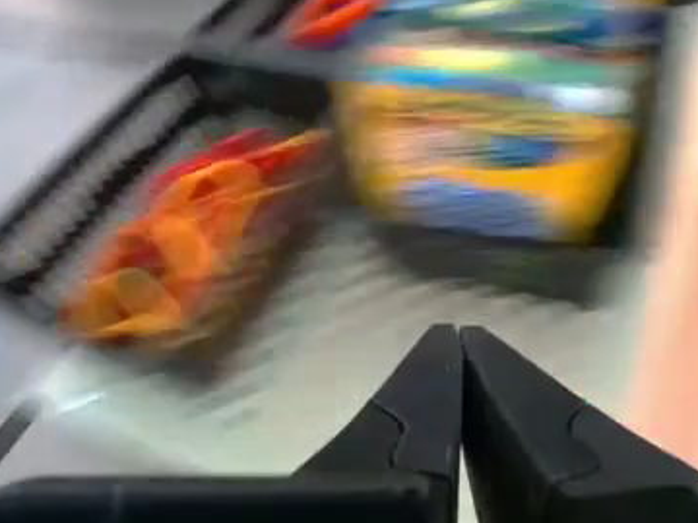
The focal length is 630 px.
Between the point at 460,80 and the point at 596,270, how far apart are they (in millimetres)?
78

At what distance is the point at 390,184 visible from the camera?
8.31 inches

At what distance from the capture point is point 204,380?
248 millimetres

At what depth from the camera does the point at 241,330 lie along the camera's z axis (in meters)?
0.253

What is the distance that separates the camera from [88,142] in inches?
11.15

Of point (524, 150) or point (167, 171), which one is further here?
point (167, 171)

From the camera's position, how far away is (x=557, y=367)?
0.221m

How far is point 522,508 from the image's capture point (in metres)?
0.066

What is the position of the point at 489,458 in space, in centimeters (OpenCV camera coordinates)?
(1.8, 2.5, 8.0)

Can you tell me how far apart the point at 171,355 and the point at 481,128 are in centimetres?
14.8

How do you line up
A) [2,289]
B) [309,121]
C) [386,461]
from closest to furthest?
1. [386,461]
2. [2,289]
3. [309,121]

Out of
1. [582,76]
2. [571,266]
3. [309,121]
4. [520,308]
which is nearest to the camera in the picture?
[582,76]

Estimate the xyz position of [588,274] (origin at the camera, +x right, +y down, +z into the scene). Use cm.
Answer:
(7.9, 0.4, 20.1)

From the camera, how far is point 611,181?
0.196 metres

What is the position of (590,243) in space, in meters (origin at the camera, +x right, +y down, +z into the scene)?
(0.078, -0.006, 0.197)

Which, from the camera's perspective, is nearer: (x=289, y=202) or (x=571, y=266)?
(x=571, y=266)

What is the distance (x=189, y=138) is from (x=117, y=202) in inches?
1.95

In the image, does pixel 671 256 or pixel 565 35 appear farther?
pixel 671 256

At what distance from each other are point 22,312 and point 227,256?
0.085 metres

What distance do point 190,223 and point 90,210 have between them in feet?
0.157

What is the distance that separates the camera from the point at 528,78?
0.529 ft

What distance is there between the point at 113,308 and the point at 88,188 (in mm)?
56

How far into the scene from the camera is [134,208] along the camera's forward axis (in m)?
0.302
